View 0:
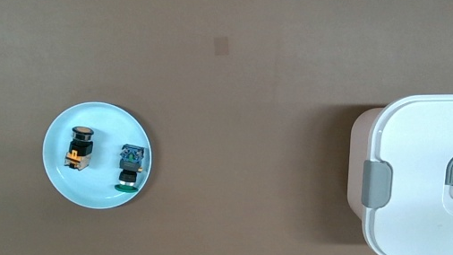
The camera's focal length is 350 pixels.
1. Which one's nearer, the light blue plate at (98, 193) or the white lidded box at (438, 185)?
white lidded box
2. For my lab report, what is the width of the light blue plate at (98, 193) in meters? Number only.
0.185
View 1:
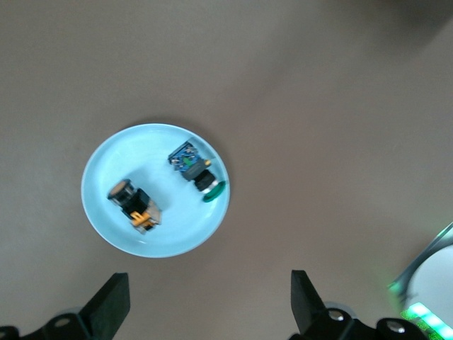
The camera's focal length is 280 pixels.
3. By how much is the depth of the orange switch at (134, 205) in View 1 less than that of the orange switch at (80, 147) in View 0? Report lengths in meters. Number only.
0.235
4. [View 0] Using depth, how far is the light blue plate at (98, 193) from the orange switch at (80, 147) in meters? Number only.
0.095
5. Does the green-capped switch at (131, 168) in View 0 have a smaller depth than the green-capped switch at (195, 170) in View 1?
no
